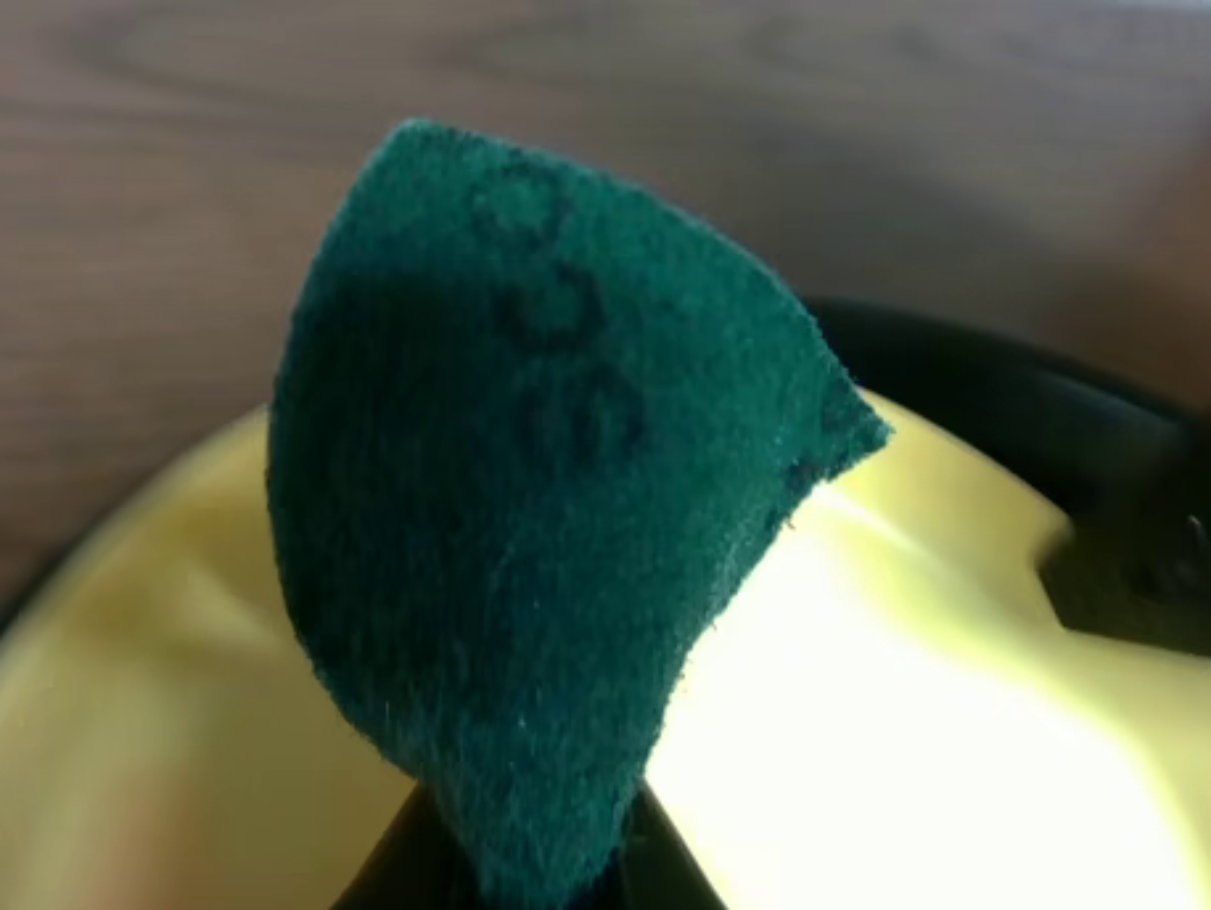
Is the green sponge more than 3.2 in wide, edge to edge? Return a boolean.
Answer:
False
